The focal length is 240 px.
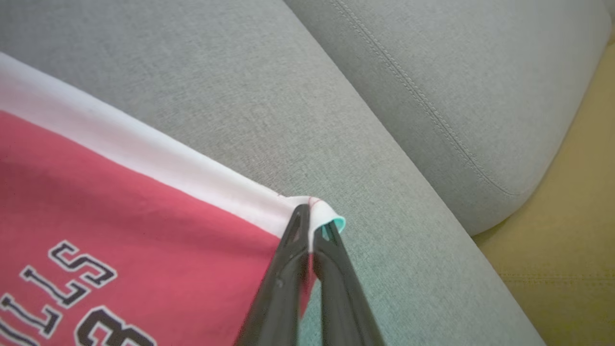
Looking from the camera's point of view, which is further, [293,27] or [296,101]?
[293,27]

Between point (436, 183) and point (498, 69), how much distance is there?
19.1 centimetres

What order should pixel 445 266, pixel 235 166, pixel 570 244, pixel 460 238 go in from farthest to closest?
1. pixel 570 244
2. pixel 460 238
3. pixel 445 266
4. pixel 235 166

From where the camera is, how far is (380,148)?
0.21 metres

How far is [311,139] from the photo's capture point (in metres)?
0.17

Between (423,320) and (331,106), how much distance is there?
6.80 inches

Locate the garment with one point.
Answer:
[120, 192]

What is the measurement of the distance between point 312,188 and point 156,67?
127 mm

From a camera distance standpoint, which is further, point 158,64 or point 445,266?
point 445,266

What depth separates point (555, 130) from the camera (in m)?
0.36

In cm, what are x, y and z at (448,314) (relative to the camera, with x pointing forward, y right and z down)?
(16.6, 10.0, 8.7)

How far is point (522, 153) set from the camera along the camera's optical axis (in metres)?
0.31

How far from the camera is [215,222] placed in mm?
119

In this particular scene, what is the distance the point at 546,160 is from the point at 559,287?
7.44 inches

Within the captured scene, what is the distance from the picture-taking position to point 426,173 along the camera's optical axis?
0.32 meters

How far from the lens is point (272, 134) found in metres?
0.16

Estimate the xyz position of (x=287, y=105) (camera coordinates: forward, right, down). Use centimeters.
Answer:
(17.8, -1.6, -6.6)

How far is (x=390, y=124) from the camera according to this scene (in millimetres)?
318
